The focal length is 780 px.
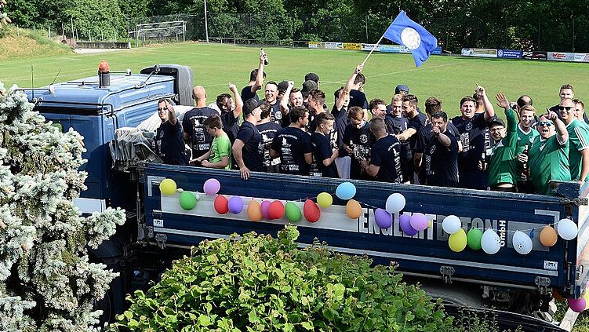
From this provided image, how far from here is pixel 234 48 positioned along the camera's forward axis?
54596 mm

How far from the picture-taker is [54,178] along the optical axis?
6.15 m

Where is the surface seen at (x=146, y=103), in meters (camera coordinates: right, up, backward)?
(-1.90, 0.79, -9.98)

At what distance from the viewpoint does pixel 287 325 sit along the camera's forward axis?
5.19 metres

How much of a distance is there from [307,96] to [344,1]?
5863cm

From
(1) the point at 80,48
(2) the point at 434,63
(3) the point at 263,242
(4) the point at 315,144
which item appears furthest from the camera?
(1) the point at 80,48

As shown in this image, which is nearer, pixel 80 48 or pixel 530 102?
pixel 530 102

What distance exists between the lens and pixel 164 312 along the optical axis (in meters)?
5.44

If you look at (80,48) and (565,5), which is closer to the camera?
(565,5)

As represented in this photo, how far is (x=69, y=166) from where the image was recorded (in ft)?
21.3

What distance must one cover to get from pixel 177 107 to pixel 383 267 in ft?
16.9

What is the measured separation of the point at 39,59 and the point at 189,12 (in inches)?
926

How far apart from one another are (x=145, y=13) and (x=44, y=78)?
4154 centimetres

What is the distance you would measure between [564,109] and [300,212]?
3394mm

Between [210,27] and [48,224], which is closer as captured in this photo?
[48,224]

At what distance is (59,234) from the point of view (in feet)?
21.3

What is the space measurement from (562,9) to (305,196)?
4518cm

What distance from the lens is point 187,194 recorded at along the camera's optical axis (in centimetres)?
842

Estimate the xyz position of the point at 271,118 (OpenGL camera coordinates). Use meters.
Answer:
(-0.30, 0.61, -10.20)

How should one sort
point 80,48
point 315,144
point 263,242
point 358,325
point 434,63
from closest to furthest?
point 358,325, point 263,242, point 315,144, point 434,63, point 80,48

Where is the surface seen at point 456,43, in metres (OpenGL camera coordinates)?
(11.10, 8.37, -53.42)

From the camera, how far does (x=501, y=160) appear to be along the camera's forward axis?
328 inches

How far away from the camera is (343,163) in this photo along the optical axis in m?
9.12
